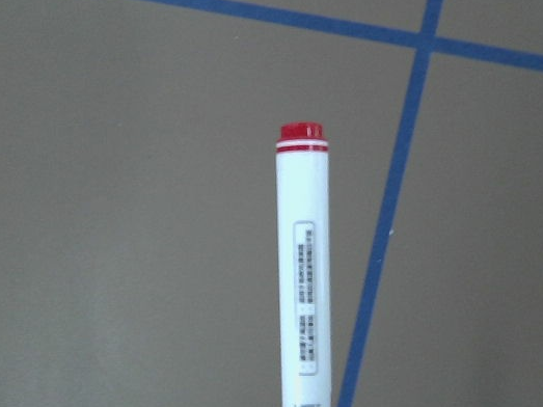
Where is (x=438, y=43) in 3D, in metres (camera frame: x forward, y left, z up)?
(0.316, -0.108, 0.104)

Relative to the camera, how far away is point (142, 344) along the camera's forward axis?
369 millimetres

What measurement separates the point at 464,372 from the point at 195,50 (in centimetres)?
29.3

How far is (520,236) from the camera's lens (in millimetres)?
318

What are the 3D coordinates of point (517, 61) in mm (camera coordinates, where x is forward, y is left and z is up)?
(309, -157, 90)

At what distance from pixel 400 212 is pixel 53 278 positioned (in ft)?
0.880

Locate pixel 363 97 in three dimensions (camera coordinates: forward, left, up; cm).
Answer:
(32.6, -6.2, 7.1)

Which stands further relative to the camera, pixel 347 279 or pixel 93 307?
pixel 93 307

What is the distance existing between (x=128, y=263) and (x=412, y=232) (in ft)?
0.689

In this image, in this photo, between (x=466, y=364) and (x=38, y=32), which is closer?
(x=466, y=364)

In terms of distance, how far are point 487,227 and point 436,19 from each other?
0.460ft

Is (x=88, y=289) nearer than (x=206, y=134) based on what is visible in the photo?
No

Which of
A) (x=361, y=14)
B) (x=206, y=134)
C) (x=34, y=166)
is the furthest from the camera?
(x=34, y=166)

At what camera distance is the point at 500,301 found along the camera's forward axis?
0.323 meters

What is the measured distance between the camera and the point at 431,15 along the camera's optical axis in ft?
1.033

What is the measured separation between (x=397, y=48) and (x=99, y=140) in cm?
22.1

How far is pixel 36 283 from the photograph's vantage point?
0.379m

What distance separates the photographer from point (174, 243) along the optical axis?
0.357 metres

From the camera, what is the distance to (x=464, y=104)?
0.316 meters

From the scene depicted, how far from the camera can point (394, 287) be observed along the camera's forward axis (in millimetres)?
334

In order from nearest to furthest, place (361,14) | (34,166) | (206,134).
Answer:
(361,14), (206,134), (34,166)

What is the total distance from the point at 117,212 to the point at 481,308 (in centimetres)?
26.9

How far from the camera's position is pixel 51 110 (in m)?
0.363
